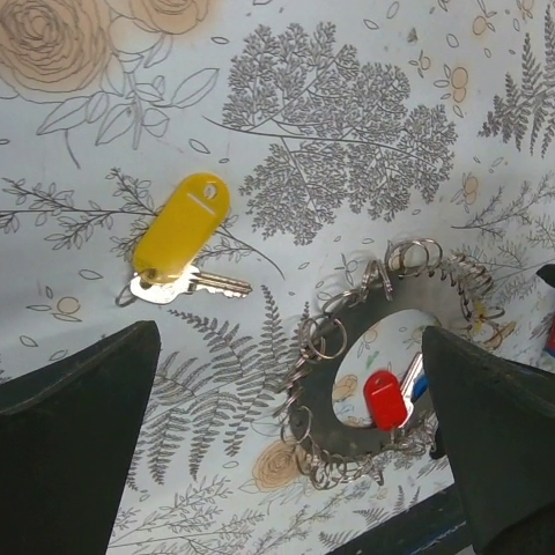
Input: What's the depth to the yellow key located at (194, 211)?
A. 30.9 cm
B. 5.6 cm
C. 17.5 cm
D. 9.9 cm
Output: C.
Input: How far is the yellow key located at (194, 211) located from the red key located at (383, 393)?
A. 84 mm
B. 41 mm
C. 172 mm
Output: C.
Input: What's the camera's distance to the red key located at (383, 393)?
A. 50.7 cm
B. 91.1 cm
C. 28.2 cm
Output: C.
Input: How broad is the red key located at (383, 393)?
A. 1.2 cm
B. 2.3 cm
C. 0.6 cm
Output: B.
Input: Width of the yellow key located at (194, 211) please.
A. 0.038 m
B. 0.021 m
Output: B.
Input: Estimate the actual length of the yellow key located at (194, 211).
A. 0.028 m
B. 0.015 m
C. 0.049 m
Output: C.
